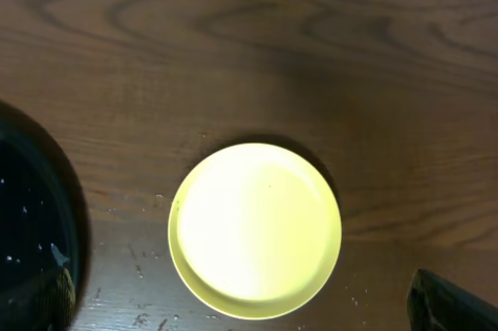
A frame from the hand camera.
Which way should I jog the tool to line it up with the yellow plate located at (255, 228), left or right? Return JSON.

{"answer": "right"}

